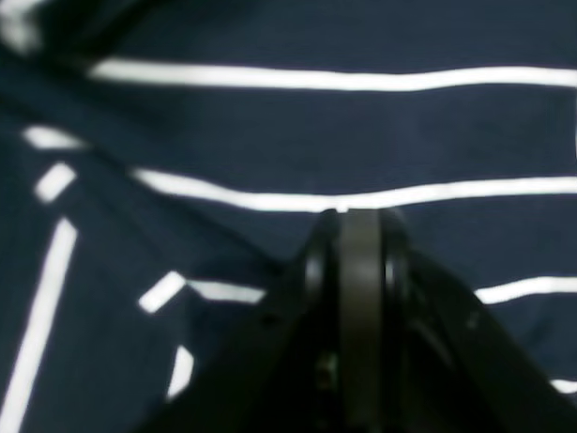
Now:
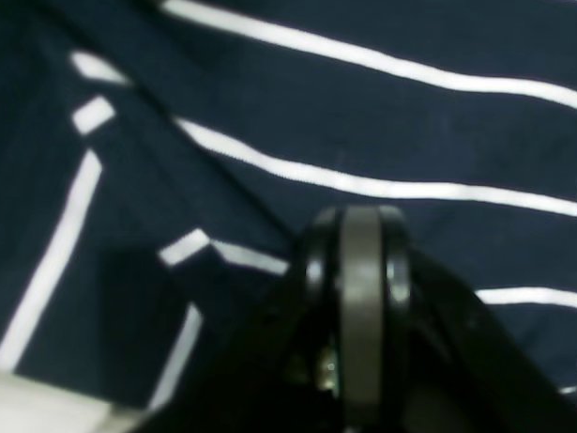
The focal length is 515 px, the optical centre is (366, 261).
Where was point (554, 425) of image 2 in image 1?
on the gripper
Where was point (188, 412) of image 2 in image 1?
on the gripper
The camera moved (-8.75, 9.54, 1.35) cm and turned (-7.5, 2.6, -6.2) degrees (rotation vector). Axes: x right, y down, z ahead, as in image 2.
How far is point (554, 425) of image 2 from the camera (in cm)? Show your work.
Same point in image 1: it moves with the camera, so can't triangulate
Depth by eye ~ 6.1 cm
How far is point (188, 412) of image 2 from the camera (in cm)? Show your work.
Same point in image 1: it moves with the camera, so can't triangulate
Depth by eye ~ 6.4 cm
